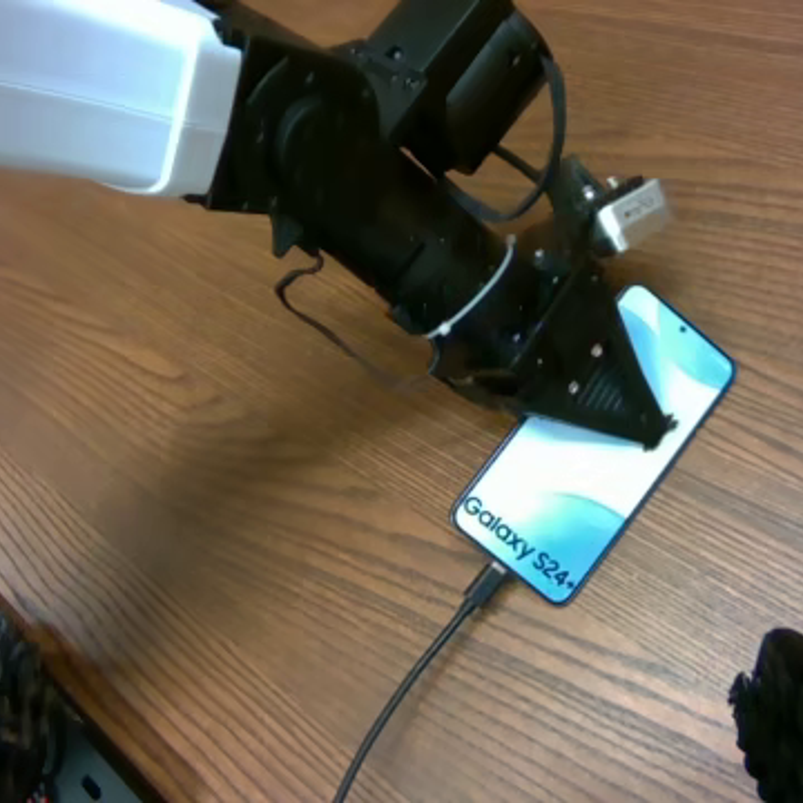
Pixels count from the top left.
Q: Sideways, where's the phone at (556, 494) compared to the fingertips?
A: 7.8 centimeters to the right
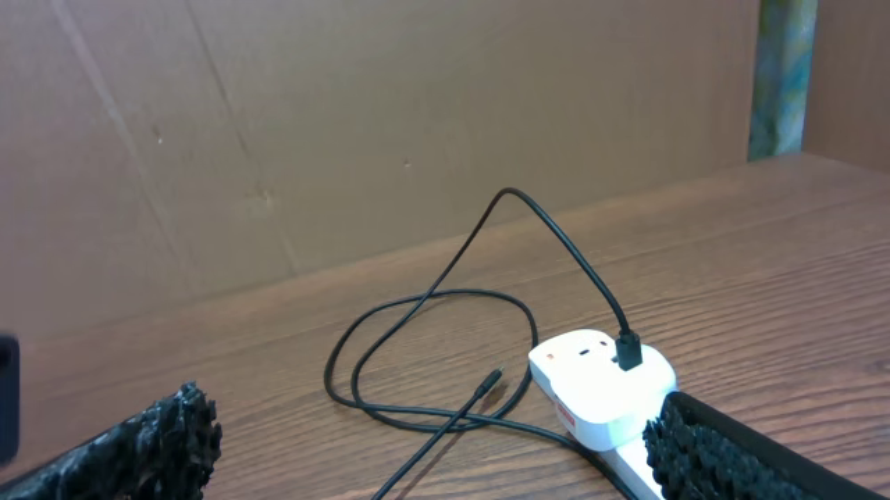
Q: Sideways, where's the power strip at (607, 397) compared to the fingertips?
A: 9.3 centimeters to the right
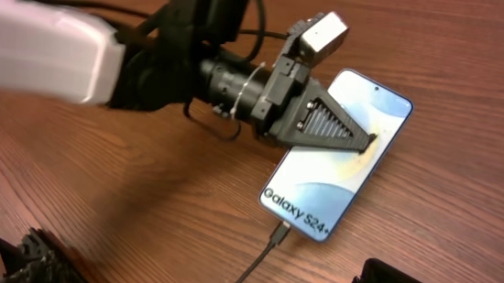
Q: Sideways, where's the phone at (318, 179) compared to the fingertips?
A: 9.4 centimeters to the right
